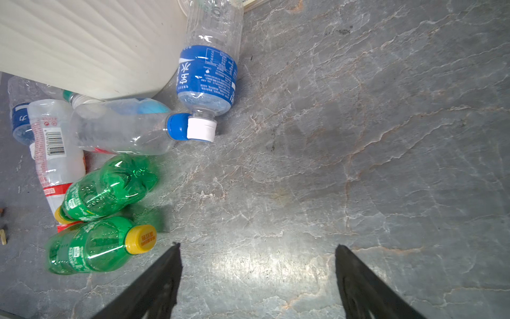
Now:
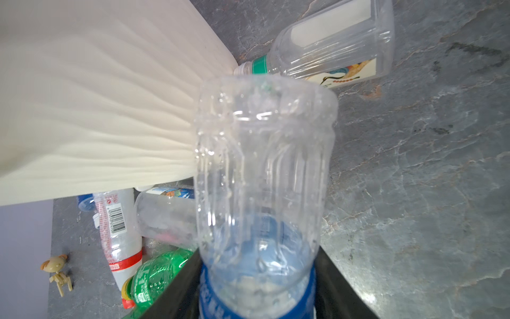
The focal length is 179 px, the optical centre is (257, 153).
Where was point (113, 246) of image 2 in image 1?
[49, 169]
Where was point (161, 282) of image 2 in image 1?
[92, 184]
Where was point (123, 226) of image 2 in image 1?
[62, 151]
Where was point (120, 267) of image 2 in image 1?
[56, 192]
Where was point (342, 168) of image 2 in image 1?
[270, 74]
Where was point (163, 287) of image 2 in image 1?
[94, 189]
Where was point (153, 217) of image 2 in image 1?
[89, 123]
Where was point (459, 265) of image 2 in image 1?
[352, 137]
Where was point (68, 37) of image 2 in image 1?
out of view
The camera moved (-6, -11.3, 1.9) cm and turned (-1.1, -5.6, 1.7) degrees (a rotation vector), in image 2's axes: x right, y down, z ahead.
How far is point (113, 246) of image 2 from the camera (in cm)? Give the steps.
Same point in image 1: (49, 169)
Lens distortion: small, but non-square pixels can throw off triangulation
Estimated depth ≈ 28.4 cm
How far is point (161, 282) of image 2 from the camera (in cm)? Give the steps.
Same point in image 1: (92, 184)
Lens distortion: small, but non-square pixels can throw off triangulation
Estimated depth ≈ 22.1 cm
